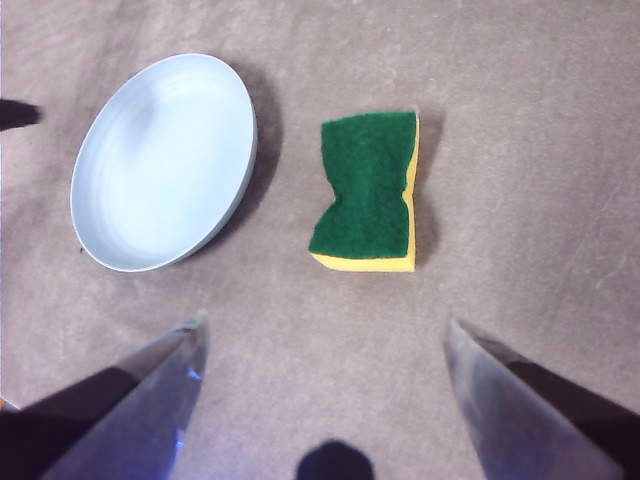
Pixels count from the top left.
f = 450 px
The surface at (608, 79) or the surface at (52, 415), which one's closer?

surface at (52, 415)

Which one's further back, the surface at (73, 406) or the surface at (416, 405)?

surface at (416, 405)

how far away is the surface at (416, 405) from the surface at (52, 415)
(in centimeters) Digits only.

24.6

